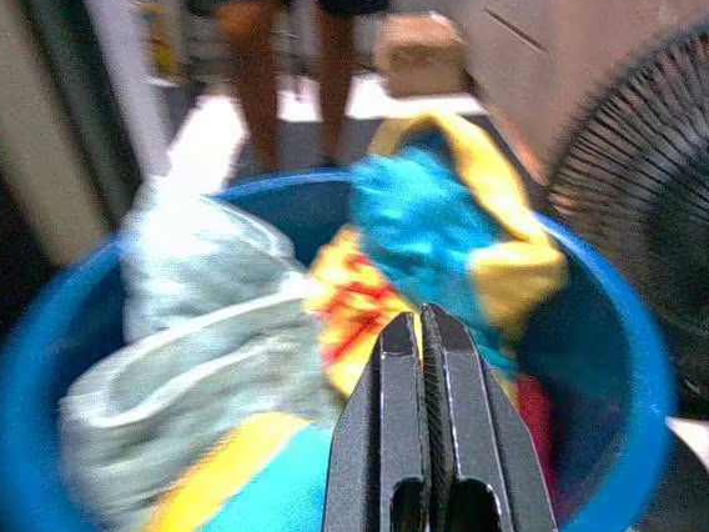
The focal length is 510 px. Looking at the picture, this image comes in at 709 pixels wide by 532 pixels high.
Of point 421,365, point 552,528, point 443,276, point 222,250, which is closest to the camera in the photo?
point 552,528

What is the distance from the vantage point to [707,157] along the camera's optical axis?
0.375 m

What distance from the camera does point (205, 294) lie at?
0.275 metres

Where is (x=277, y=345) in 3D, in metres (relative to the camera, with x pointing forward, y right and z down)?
(0.270, -0.040, 0.042)

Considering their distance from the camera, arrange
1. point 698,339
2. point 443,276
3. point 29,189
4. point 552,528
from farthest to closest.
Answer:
point 29,189 > point 698,339 > point 443,276 > point 552,528

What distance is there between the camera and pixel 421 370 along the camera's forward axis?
0.088 metres

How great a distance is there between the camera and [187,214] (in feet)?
0.932

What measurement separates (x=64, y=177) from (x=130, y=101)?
224mm

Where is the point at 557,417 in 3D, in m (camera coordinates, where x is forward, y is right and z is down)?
(0.329, 0.130, 0.097)

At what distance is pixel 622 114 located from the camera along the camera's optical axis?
38.7 cm

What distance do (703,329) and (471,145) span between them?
0.258 metres

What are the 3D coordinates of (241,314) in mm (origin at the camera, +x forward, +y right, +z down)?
(261, -58, 25)

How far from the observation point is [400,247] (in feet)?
1.136

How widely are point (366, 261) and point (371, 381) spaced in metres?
0.274

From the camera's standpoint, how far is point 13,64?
889 millimetres

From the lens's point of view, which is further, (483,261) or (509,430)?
(483,261)

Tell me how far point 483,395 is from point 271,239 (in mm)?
318

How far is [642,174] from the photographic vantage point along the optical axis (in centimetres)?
39.4

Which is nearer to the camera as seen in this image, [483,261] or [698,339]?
[483,261]

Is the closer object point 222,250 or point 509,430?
point 509,430

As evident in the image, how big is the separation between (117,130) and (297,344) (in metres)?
0.957

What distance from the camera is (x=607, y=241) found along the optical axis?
1.354ft

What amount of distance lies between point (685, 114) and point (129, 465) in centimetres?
41.7
